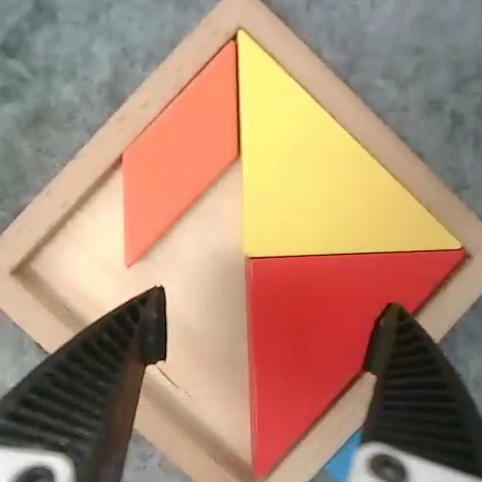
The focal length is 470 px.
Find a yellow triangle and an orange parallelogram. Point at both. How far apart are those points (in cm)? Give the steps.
Yellow triangle: at (318, 177), depth ~ 15.0 cm
Orange parallelogram: at (176, 156), depth ~ 14.9 cm
Offset across the image ~ 4.5 cm
Depth offset = 15.0 - 14.9 = 0.1 cm
Straight-line distance = sqrt(offset across the image**2 + depth offset**2) = sqrt(4.5**2 + 0.1**2) = 4.5 cm
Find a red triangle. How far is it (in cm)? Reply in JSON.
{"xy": [318, 314], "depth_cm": 15.0}
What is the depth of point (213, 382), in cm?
15.6
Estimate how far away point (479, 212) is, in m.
0.164
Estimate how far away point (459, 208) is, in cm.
15.3
